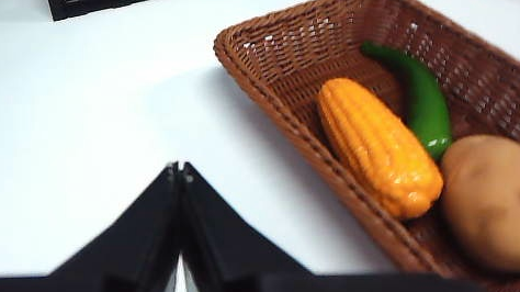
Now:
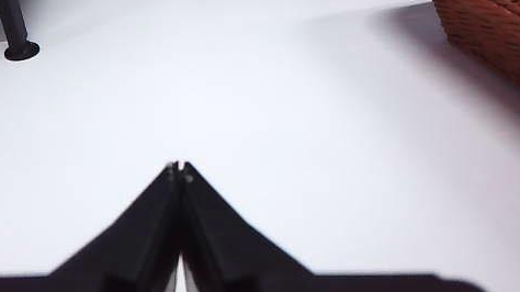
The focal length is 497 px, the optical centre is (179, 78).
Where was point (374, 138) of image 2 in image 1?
hidden
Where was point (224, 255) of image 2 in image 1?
on the gripper
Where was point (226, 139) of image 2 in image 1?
[69, 241]
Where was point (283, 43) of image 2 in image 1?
[124, 117]
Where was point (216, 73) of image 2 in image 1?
[64, 161]
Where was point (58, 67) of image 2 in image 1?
out of view
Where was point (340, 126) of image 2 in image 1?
hidden
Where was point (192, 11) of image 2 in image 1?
[43, 83]
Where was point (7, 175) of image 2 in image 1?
out of view
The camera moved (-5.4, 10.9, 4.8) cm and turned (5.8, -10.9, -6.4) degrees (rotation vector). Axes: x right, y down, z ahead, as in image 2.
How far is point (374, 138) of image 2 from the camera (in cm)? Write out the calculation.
Same point in image 1: hidden, so can't triangulate
Estimated depth ≈ 30.0 cm
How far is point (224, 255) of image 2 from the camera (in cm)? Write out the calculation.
Same point in image 1: it moves with the camera, so can't triangulate
Estimated depth ≈ 8.3 cm
